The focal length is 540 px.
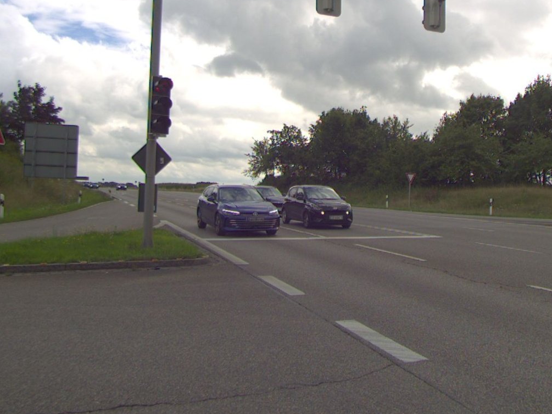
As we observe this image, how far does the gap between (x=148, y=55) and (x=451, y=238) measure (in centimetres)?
909

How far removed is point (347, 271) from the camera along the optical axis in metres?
9.18

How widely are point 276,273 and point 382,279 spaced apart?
68.4 inches

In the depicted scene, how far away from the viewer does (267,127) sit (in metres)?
76.1

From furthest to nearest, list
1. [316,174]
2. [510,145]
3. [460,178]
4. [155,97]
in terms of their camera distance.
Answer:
[316,174] > [510,145] > [460,178] > [155,97]

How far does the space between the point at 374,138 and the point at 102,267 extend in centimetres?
5535

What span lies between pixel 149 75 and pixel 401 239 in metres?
7.74

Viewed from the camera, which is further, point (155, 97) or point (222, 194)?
point (222, 194)

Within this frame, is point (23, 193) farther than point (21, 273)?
Yes

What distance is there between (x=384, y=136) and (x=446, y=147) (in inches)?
755

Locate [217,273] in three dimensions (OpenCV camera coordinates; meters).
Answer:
(-0.93, 1.03, 8.82)

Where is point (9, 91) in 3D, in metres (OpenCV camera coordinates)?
(-24.43, -10.21, 50.07)

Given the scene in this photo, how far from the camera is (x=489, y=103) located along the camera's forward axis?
59.2 metres

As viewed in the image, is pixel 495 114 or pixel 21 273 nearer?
pixel 21 273

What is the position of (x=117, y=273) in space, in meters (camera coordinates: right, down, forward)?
(-2.53, 1.01, 8.79)

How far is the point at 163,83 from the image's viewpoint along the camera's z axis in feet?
35.7

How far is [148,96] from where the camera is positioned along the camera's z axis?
1088cm

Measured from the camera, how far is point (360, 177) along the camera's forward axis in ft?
190

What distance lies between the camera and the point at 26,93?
50.3m

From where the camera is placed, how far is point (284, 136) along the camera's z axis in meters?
74.8

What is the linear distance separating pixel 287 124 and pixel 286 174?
709 cm

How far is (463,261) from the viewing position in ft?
34.3

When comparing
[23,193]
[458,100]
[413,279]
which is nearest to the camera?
[413,279]
